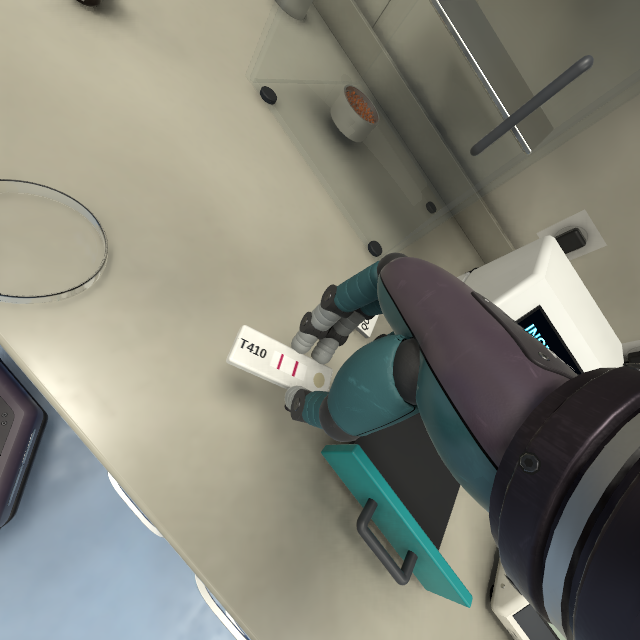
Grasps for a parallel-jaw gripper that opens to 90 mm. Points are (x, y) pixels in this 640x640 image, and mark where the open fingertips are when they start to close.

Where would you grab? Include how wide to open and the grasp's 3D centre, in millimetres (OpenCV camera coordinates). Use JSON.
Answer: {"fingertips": [[357, 580], [399, 495]], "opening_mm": 78, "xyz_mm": [52, 184, 260]}

